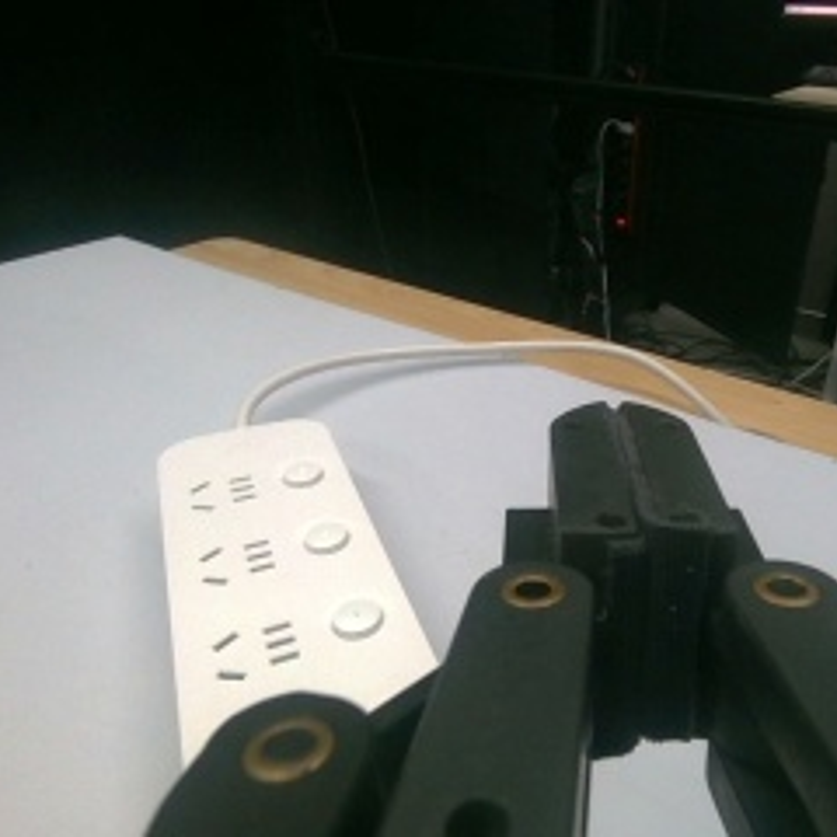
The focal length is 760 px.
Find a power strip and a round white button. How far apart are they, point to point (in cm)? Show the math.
Power strip: at (291, 605), depth ≈ 23.3 cm
Round white button: at (360, 615), depth ≈ 22.8 cm
Offset across the image ≈ 2.3 cm
Depth offset = 23.3 - 22.8 = 0.5 cm
Straight-line distance = √(offset across the image² + depth offset²) = √(2.3² + 0.5²) = 2.4 cm
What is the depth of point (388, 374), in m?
0.442
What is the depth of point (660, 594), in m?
0.076
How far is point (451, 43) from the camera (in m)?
1.586
